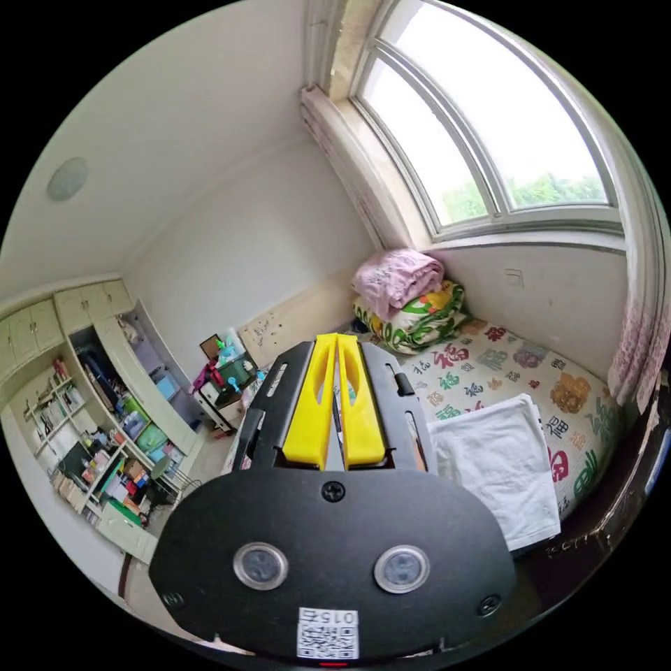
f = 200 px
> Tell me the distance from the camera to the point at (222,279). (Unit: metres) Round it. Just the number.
2.3
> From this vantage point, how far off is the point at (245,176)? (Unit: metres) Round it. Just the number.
1.9
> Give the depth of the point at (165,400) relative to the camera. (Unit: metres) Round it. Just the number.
2.3
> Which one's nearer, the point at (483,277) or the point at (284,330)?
point at (483,277)
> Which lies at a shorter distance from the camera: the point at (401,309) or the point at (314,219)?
point at (401,309)
